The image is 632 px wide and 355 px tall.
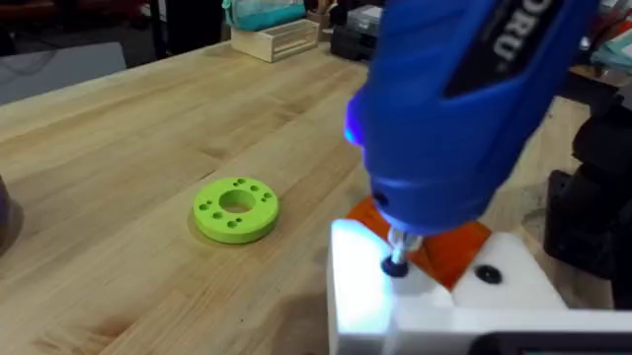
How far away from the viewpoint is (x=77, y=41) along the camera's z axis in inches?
57.56

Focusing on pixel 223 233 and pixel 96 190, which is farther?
pixel 96 190

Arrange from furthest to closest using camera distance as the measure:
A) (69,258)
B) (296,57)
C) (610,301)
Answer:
(296,57)
(610,301)
(69,258)

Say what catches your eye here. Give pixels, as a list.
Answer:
- holder (434, 306)

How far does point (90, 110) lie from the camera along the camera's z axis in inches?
20.48

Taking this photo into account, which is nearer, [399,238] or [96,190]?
[399,238]

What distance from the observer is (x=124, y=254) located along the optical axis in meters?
0.333

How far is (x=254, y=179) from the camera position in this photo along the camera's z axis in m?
0.412

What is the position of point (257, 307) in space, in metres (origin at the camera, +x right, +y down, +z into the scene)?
(-0.048, 0.108, 0.308)

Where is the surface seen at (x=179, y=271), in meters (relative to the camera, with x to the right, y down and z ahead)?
(-0.122, 0.083, 0.327)

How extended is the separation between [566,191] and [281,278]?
0.376 metres

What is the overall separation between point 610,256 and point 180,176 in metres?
0.500

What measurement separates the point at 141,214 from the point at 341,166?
0.835ft

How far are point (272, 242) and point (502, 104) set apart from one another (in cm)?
31.4

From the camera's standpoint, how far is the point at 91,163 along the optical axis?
430 millimetres

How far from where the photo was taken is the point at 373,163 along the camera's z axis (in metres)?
0.101

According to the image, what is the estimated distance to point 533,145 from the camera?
2.050ft

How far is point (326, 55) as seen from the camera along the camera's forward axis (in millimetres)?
847
